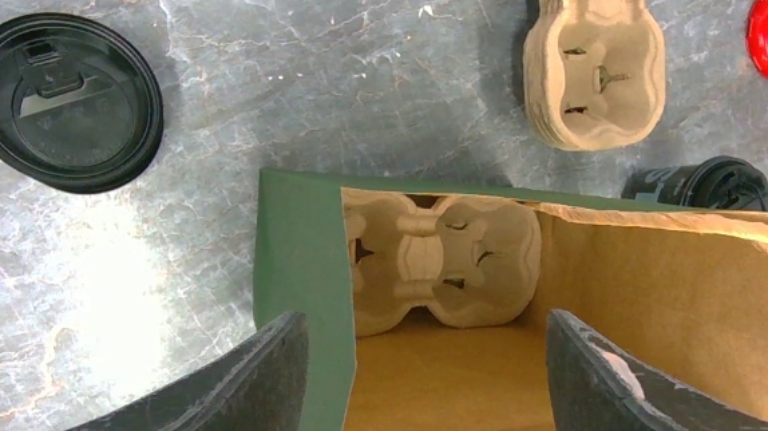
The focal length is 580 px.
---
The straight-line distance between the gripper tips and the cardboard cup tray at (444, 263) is 30.1 centimeters.
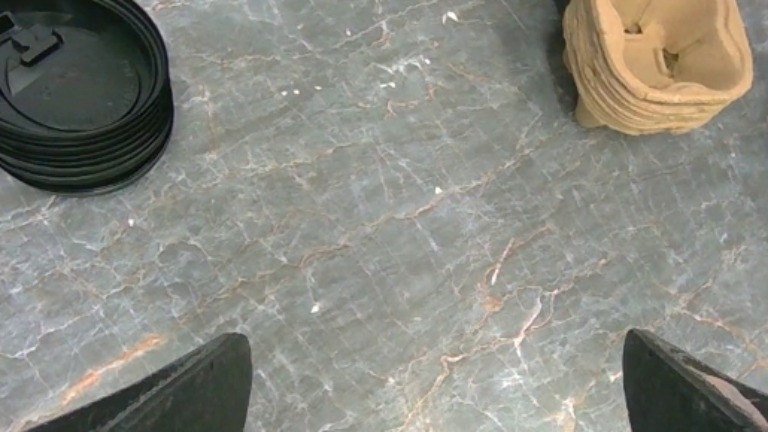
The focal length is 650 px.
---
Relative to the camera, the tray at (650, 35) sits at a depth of 43.9 centimeters.
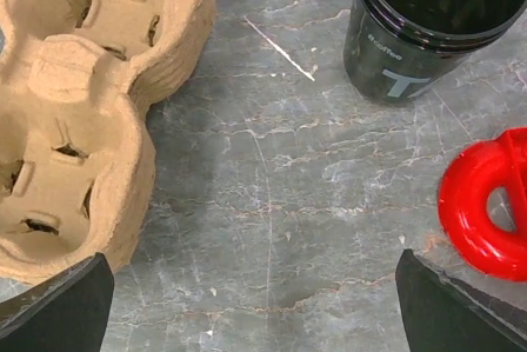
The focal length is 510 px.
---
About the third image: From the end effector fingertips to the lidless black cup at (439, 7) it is 23.7 centimeters.
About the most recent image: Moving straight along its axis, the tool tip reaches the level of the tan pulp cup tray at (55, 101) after 12.1 centimeters.
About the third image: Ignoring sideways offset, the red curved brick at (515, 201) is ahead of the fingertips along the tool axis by 12.6 centimeters.
